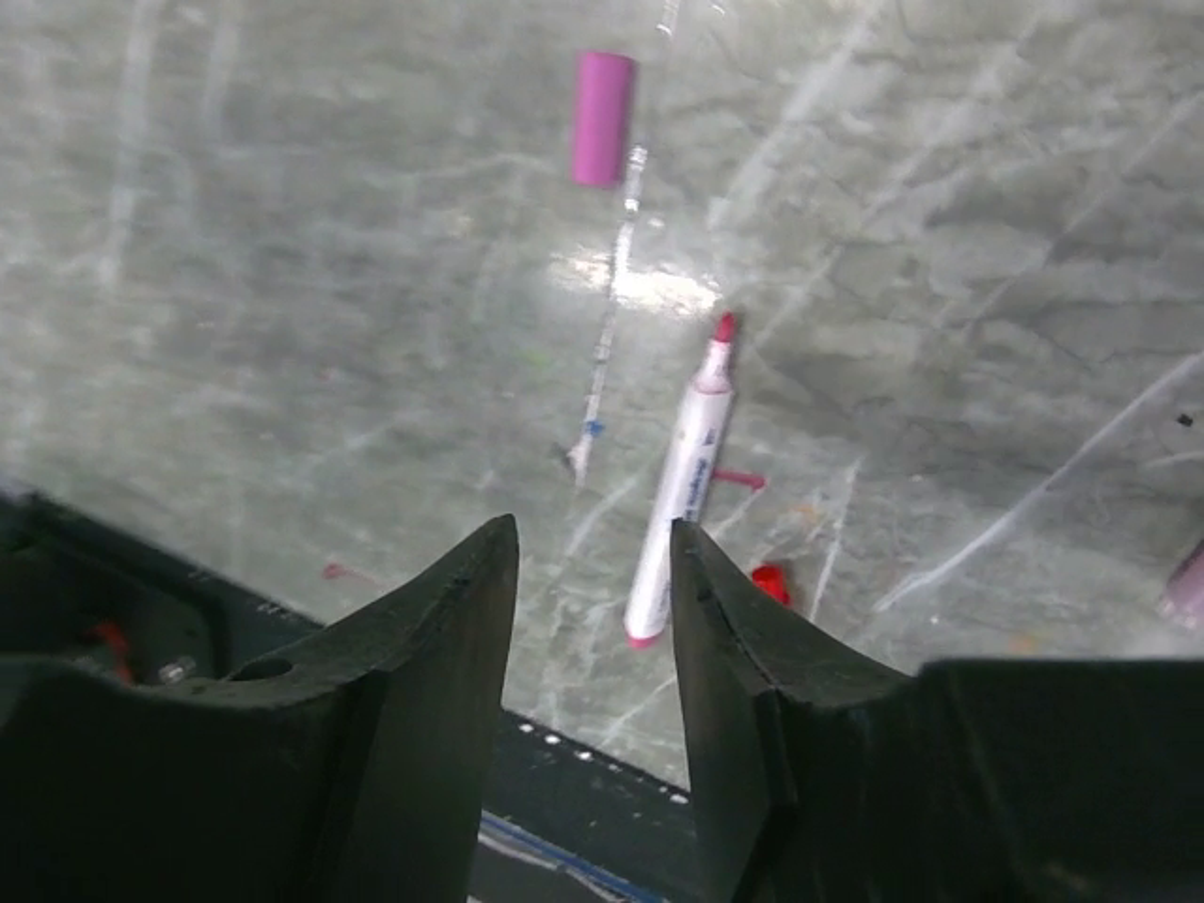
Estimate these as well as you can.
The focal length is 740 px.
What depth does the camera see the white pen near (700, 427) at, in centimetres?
~20.8 centimetres

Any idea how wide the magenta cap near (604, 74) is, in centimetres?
~1.3 centimetres

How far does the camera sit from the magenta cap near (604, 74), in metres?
~0.178 metres

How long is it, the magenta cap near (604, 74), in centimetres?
~3.1 centimetres

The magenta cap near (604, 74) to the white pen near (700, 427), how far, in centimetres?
~9.4 centimetres

